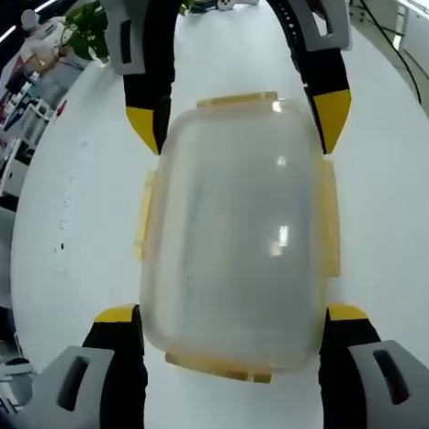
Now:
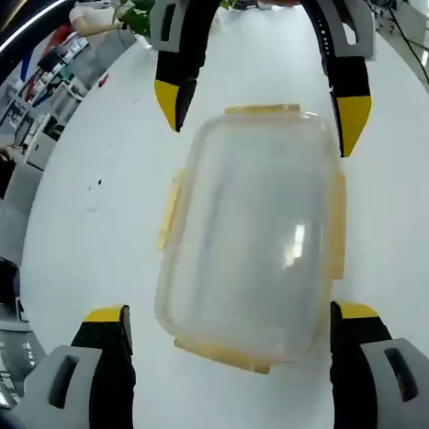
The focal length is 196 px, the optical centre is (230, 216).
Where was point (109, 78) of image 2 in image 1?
[66, 105]
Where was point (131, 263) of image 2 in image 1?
hidden
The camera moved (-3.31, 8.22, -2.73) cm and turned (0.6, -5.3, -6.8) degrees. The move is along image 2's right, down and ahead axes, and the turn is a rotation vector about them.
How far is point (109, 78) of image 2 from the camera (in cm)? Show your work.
In image 1: (66, 105)
Lens distortion: too large to triangulate
Estimated depth ≈ 54.3 cm
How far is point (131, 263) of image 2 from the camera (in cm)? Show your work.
In image 1: hidden, so can't triangulate
Estimated depth ≈ 22.0 cm
